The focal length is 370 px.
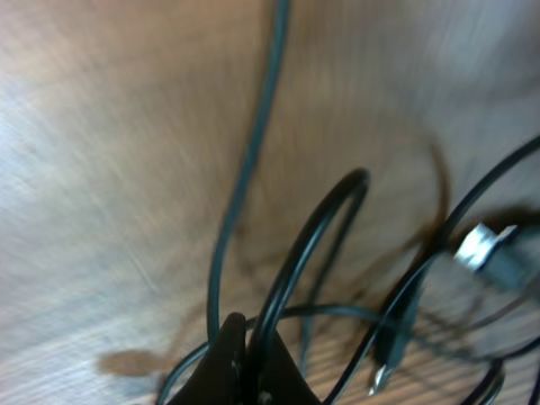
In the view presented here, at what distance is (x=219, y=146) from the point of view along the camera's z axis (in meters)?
0.130

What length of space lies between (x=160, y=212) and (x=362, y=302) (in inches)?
3.71

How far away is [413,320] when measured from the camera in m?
0.168

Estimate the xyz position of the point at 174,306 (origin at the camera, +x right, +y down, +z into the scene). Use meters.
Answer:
(-0.038, 0.042, 0.145)

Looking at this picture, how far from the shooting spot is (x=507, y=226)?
0.162 m

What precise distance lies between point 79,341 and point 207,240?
2.63 inches

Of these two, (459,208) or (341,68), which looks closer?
(341,68)

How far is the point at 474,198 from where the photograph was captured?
155 millimetres

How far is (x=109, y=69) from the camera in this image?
0.382 feet

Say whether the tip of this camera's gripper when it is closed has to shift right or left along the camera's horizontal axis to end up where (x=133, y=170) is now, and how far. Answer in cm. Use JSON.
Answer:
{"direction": "left", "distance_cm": 4.3}

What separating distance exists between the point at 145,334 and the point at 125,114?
0.088m

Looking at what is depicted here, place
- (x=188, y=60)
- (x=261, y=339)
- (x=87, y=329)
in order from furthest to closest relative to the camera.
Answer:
(x=87, y=329)
(x=188, y=60)
(x=261, y=339)

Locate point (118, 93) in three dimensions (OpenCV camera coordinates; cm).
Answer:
(-5.0, -3.6, 11.9)

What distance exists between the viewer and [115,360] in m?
0.148

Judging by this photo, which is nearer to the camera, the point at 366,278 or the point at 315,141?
the point at 315,141

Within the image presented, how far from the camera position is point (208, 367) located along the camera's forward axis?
64mm

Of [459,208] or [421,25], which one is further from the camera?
[459,208]

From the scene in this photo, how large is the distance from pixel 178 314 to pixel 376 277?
0.278ft

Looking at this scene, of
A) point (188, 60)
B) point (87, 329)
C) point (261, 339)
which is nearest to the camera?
point (261, 339)

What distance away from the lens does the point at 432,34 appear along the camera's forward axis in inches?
5.18

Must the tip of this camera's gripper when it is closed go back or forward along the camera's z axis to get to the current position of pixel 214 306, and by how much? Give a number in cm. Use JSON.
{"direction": "forward", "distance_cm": 5.3}

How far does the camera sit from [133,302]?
141 mm

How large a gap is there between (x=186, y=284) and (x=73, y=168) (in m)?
0.060

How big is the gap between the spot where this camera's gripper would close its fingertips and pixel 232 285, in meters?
0.053

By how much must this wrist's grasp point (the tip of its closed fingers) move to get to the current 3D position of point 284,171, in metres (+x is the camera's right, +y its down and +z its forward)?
(0.011, -0.046, 0.042)

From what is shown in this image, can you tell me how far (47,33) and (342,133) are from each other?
10.4 centimetres

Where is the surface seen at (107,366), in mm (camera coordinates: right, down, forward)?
(-68, 68, 148)
